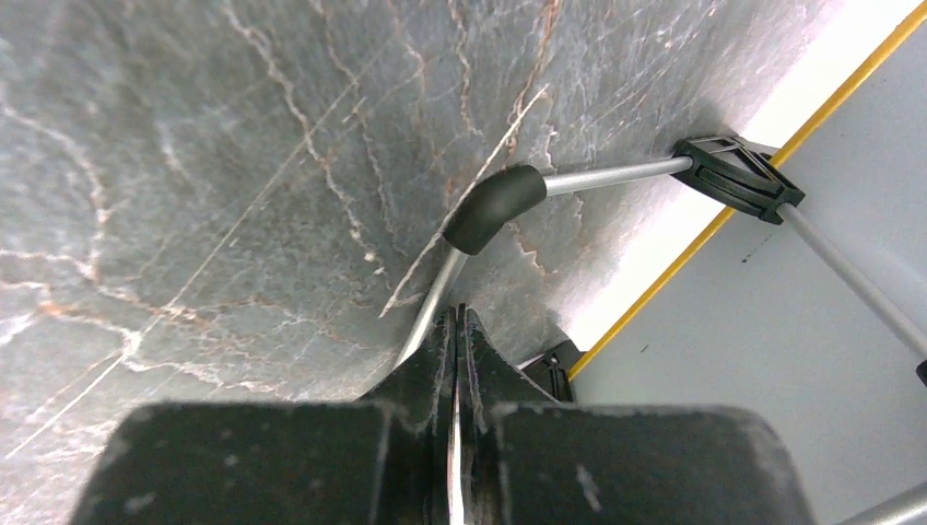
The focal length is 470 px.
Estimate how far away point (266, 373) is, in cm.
11.1
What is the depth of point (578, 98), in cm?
10.7
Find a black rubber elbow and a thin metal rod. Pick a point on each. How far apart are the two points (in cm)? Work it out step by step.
Black rubber elbow: at (509, 191), depth ~ 10.9 cm
Thin metal rod: at (567, 183), depth ~ 12.7 cm
Difference in the image plane ~ 1.8 cm
Depth difference = 12.7 - 10.9 = 1.8 cm
Distance = sqrt(difference in the image plane**2 + depth difference**2) = sqrt(1.8**2 + 1.8**2) = 2.5 cm
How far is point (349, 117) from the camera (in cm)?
7.1
